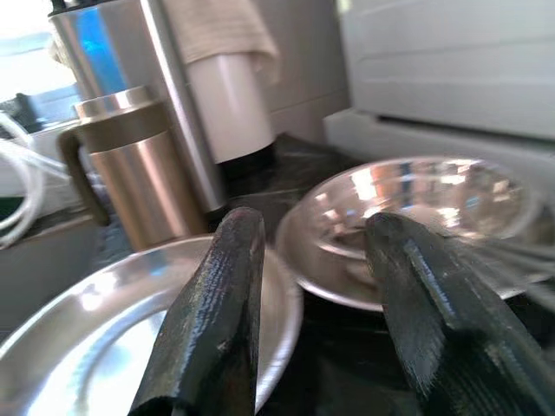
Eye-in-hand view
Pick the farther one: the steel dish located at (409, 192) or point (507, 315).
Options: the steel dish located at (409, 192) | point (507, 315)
the steel dish located at (409, 192)
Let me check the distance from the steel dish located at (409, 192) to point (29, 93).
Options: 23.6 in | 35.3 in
23.6 in
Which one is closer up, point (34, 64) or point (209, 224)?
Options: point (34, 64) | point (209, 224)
point (209, 224)
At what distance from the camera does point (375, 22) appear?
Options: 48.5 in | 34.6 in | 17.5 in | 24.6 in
17.5 in
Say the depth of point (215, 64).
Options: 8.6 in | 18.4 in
18.4 in
